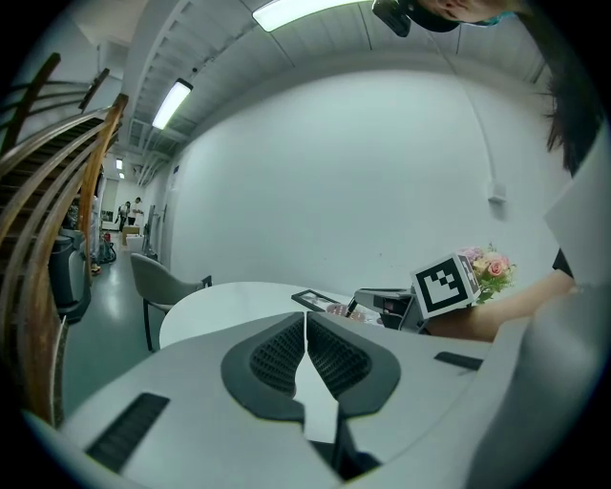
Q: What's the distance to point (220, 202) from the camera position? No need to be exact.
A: Estimated at 46 inches.
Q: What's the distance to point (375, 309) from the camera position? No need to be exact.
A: Estimated at 9 inches.
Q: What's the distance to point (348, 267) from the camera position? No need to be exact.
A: Estimated at 26 inches.
